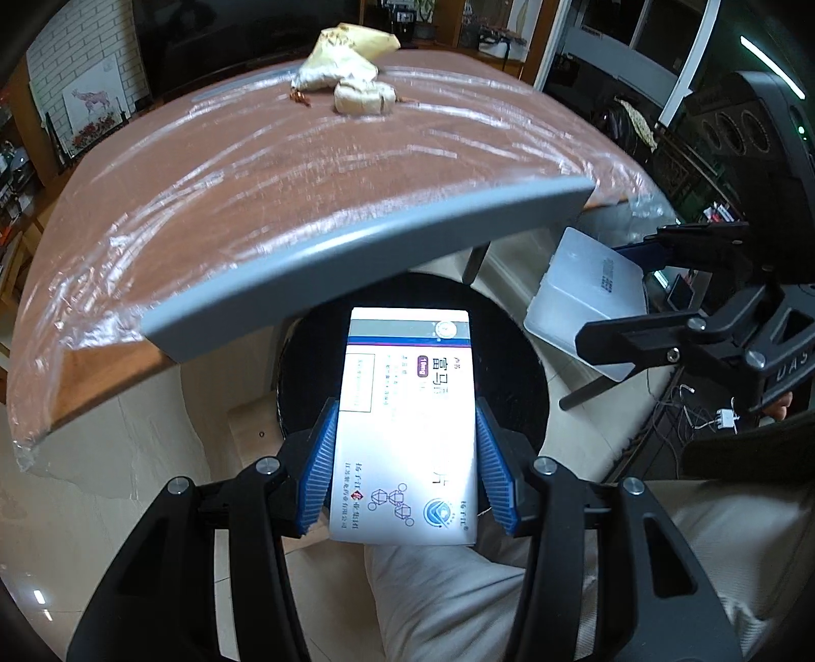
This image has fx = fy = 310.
Question: Which object has the greater depth, the black trash bin or the plastic box at (586,301)? Answer in JSON.
Answer: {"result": "black trash bin"}

Question: the white medicine box at (408,423), width
(in inches) Answer in JSON.
Answer: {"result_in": 1.8}

Question: Which one is farther, camera-wise: the brown table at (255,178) or the white medicine box at (408,423)? Answer in JSON.
Answer: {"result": "brown table"}

